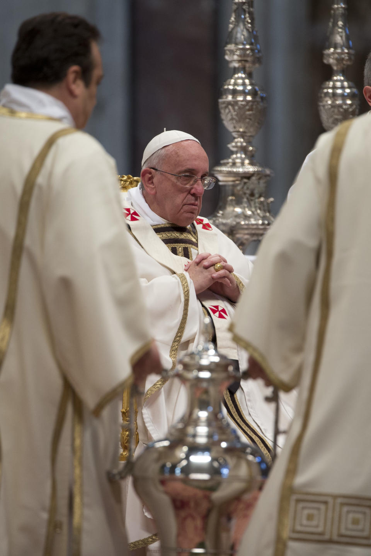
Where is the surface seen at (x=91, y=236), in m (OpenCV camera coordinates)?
(-0.27, -0.12, 5.28)

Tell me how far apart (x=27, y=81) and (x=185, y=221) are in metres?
3.77

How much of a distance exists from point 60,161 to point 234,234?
7.01 m

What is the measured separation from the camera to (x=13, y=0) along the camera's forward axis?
1781 centimetres

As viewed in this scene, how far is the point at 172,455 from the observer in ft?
18.3

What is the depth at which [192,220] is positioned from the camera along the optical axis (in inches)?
369

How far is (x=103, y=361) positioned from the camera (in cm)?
528

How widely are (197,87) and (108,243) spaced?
14224 millimetres

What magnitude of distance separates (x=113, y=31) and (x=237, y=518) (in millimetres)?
13298

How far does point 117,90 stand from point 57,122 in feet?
42.9

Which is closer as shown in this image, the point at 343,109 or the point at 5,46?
the point at 343,109

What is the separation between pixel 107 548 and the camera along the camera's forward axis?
555 centimetres

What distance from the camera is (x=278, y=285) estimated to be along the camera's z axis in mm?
5316

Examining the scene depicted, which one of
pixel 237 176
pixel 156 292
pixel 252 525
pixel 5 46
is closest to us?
pixel 252 525

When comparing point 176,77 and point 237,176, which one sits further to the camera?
point 176,77

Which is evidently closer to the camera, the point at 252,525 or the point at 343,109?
the point at 252,525

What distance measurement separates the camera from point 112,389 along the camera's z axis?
5.28 m

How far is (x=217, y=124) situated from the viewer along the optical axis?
19.2 metres

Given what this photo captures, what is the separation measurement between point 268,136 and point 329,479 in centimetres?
1375

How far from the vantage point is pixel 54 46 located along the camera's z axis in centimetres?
556

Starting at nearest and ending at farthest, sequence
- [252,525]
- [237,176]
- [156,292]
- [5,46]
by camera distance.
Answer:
[252,525] < [156,292] < [237,176] < [5,46]

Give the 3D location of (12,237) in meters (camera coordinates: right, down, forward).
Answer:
(-0.51, -0.12, 5.38)

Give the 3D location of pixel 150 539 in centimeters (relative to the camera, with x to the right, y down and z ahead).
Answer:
(-16, 120, 834)
